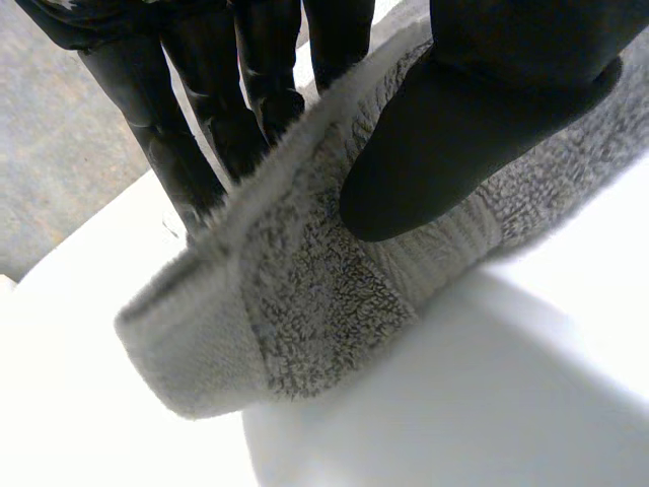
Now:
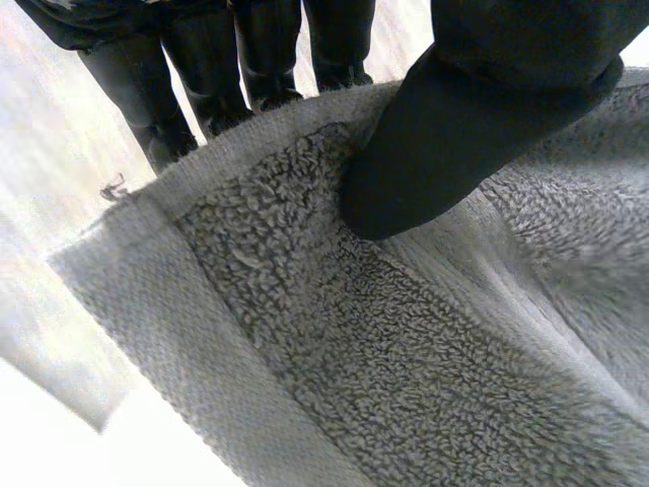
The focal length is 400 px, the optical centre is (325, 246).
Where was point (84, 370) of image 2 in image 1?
out of view
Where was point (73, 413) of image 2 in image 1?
out of view
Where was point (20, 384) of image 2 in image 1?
out of view
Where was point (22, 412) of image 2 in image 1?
out of view
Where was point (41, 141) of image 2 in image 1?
out of view
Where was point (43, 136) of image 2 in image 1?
out of view
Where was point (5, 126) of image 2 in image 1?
out of view
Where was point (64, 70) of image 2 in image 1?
out of view
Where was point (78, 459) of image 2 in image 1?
out of view
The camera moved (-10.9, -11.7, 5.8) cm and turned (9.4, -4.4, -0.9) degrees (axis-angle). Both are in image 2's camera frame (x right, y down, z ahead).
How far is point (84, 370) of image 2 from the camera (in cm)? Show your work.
In image 1: out of view, so can't triangulate
Estimated depth ≈ 53.6 cm
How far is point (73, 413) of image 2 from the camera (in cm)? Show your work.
In image 1: out of view, so can't triangulate
Estimated depth ≈ 52.5 cm
